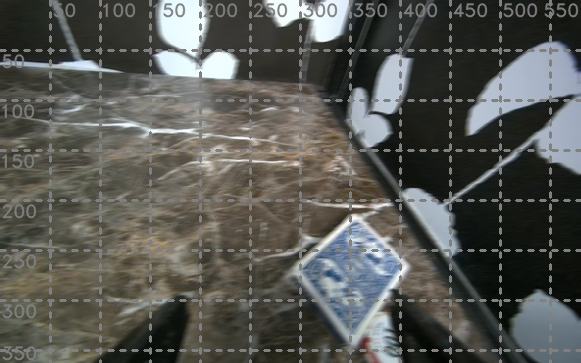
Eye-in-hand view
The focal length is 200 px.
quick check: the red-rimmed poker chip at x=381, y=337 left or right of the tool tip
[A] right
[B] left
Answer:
A
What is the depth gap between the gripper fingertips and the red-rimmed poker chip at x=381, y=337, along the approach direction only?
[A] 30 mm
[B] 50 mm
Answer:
A
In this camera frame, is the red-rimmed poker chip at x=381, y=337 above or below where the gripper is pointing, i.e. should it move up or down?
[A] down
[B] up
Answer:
A
